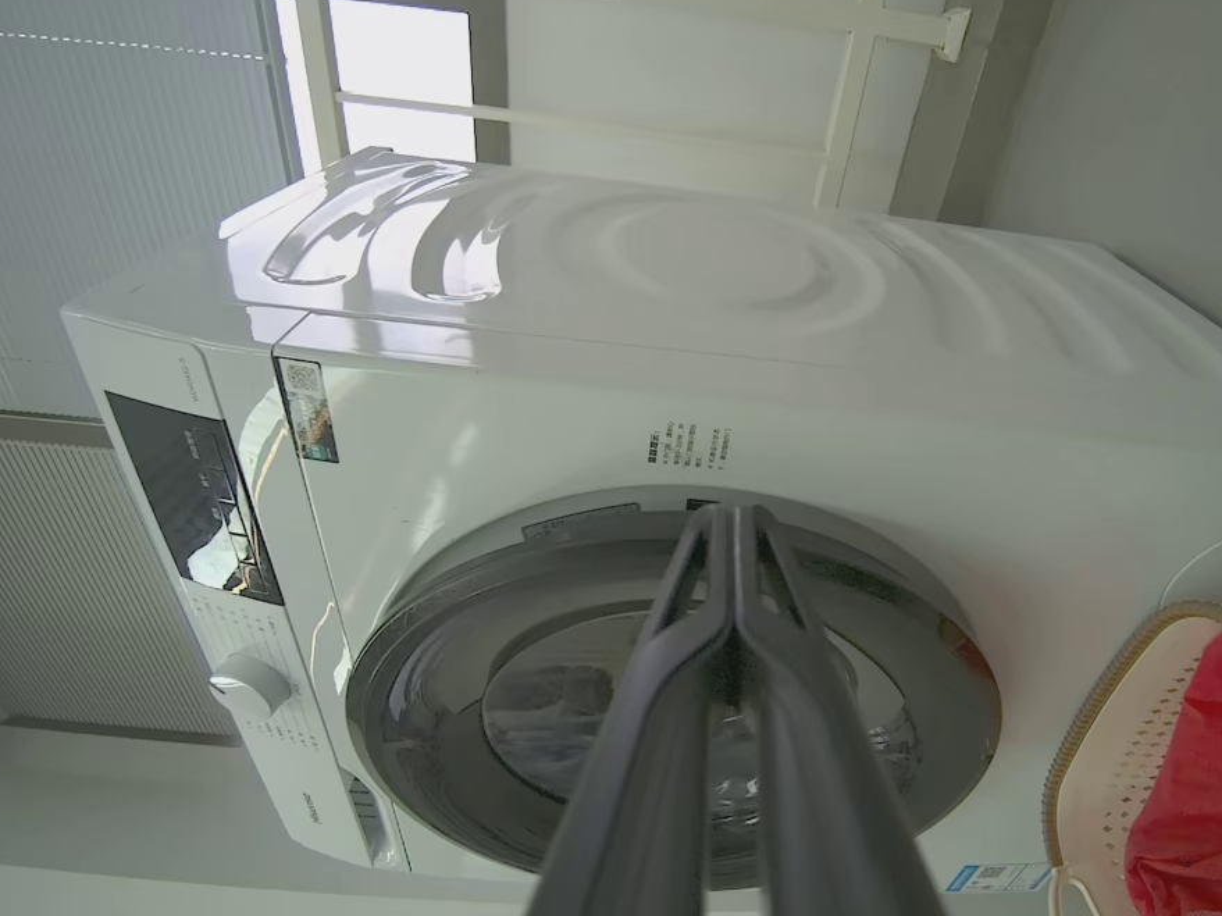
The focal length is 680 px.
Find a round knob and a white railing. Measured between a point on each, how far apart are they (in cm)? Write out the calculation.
Round knob: at (250, 688), depth ~ 52.5 cm
White railing: at (912, 31), depth ~ 100.0 cm
Gap in the image plane ~ 103.3 cm
Depth gap = 100.0 - 52.5 = 47.5 cm
Total distance = sqrt(gap in the image plane**2 + depth gap**2) = sqrt(103.3**2 + 47.5**2) = 113.7 cm
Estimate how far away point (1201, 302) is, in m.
0.619
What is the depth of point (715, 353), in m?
0.420
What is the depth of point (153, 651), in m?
2.080
